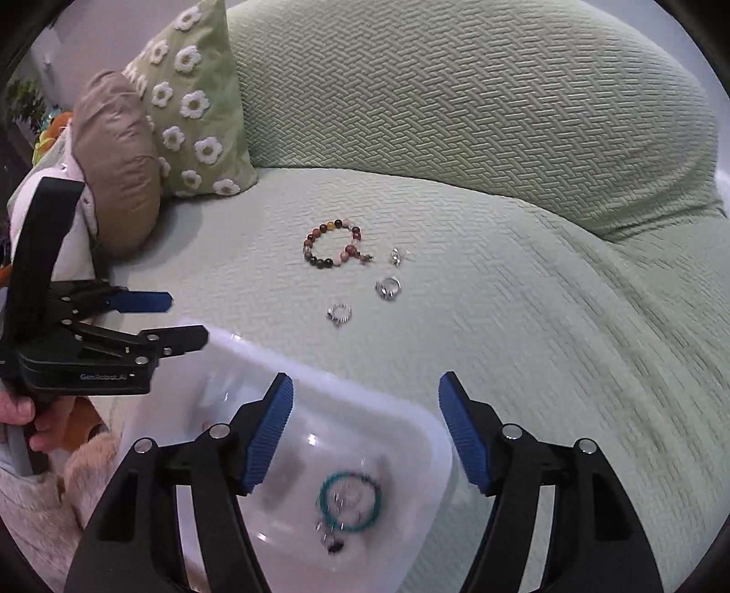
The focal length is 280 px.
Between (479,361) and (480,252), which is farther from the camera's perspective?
(480,252)

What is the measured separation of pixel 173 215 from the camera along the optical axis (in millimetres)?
432

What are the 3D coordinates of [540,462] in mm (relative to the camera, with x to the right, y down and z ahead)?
(49, 44, 60)

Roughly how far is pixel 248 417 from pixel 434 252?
0.892ft

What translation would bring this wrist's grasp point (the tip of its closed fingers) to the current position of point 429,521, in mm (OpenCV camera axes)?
(41, 106, 16)

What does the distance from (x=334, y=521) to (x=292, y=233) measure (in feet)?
1.09

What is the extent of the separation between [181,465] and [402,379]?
21.0 cm

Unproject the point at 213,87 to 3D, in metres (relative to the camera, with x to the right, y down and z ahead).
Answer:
(-0.234, -0.336, 0.296)

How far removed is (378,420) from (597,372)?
222 millimetres

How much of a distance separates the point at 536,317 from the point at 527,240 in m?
0.10

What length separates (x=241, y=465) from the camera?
0.07 metres

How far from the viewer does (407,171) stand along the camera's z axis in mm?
380

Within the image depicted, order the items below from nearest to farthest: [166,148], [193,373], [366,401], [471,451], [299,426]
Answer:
[471,451]
[366,401]
[299,426]
[193,373]
[166,148]

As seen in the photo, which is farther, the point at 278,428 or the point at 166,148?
the point at 166,148

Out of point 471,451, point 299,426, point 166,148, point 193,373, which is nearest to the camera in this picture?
point 471,451

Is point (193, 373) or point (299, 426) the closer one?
point (299, 426)

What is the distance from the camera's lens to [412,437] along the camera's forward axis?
187 millimetres

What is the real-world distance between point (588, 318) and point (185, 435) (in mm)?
459

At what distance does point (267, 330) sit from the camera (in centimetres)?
29.3

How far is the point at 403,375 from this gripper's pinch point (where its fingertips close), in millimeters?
131

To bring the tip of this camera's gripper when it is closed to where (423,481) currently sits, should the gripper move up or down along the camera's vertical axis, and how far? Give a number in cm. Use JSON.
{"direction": "down", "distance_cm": 8.1}

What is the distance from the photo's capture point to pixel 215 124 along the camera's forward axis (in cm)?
33.6

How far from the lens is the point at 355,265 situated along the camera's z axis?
316 mm

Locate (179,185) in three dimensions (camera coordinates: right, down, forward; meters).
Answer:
(-0.334, -0.215, 0.399)

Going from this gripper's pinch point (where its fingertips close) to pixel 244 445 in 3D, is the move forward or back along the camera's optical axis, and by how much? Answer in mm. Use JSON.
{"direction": "back", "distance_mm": 57}

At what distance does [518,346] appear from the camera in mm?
247

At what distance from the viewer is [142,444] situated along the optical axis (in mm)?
61
